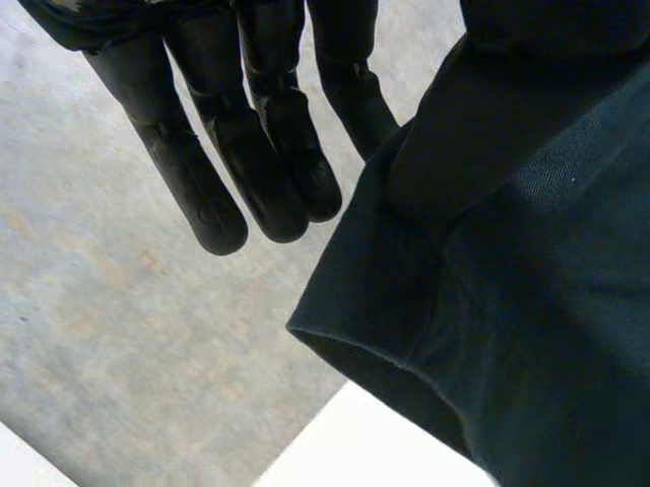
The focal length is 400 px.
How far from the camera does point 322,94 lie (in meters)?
0.753

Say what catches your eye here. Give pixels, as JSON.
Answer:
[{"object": "garment", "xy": [548, 305]}]

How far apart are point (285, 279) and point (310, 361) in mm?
158

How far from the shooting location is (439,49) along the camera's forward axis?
818 mm

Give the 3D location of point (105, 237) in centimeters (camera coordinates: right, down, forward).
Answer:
(-36.3, -1.5, 65.2)

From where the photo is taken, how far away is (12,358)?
615 millimetres

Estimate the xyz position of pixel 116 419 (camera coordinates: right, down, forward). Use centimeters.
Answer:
(-34.4, 28.4, 64.9)

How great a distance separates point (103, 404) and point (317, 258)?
17.02 inches

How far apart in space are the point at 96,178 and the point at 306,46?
17.37 inches

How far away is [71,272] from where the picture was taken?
0.638 meters

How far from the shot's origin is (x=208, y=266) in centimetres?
69.3

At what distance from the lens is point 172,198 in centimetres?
68.0

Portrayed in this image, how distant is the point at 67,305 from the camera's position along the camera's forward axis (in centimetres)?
63.5

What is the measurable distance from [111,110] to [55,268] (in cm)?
27.4

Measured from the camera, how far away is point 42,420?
0.623 meters
